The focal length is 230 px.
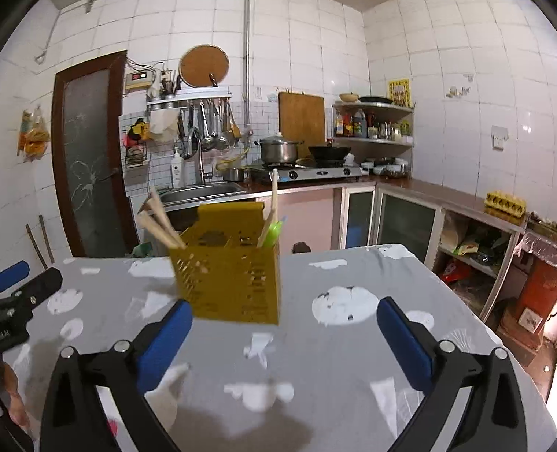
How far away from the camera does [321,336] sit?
0.933 feet

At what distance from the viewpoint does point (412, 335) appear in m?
0.07

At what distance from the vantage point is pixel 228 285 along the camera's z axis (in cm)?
29.6

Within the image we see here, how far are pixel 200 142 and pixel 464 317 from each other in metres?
1.52

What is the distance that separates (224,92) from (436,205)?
1.56 metres

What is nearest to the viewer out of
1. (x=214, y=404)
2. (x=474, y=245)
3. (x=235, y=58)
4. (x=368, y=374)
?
(x=214, y=404)

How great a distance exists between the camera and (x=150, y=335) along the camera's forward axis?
70mm

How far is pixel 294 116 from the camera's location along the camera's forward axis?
166.5cm

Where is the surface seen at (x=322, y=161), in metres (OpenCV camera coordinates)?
(0.304, -0.452, 1.518)

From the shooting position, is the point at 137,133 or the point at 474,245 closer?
the point at 474,245

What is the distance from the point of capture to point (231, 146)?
1.52 m

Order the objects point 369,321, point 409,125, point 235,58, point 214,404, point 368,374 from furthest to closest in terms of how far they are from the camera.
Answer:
point 409,125 → point 235,58 → point 369,321 → point 368,374 → point 214,404

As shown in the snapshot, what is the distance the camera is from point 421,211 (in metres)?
1.19

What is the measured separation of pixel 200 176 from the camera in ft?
4.82

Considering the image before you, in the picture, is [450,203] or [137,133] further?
[137,133]

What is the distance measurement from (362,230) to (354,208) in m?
0.21

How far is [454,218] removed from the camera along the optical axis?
1045mm

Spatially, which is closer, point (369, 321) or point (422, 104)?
point (369, 321)

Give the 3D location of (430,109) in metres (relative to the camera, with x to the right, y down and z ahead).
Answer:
(1.253, -0.988, 1.384)

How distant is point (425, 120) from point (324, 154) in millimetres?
1014

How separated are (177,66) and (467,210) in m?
2.03

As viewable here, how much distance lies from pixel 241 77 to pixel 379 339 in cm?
176.5

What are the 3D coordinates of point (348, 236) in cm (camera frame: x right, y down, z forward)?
(49.5, 7.6, 155.2)
